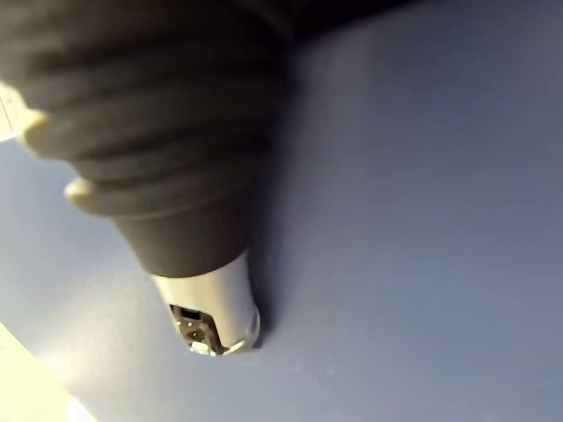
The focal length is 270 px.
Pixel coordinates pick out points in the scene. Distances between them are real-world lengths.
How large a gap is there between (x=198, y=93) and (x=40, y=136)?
4.4 centimetres

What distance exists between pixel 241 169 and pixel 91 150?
3.8 centimetres

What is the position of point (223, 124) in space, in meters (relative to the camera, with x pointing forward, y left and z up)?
(0.069, 0.013, 0.025)

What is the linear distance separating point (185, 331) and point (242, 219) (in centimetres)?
7.0

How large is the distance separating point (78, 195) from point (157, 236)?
0.024 meters

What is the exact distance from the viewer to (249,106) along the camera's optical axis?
0.227ft

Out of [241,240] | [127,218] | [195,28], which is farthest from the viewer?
[241,240]

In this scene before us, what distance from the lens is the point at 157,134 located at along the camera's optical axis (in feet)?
0.210

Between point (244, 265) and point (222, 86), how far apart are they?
84 mm

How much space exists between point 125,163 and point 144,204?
0.45 inches

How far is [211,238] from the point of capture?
85 mm

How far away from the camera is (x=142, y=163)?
0.068 meters

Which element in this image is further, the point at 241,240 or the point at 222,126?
the point at 241,240

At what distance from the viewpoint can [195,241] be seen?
84mm

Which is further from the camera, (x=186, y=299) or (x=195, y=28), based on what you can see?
(x=186, y=299)

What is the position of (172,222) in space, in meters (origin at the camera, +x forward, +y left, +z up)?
(0.078, 0.030, -0.001)

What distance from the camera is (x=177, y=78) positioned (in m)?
0.059

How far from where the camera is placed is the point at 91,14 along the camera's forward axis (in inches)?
2.06

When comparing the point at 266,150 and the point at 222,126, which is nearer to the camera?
the point at 222,126

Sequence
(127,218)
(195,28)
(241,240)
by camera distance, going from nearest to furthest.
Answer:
(195,28), (127,218), (241,240)

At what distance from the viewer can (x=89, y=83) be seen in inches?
2.29

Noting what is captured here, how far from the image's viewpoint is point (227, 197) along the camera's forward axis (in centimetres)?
8.0

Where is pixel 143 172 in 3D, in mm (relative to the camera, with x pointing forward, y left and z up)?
(69, 34, 13)
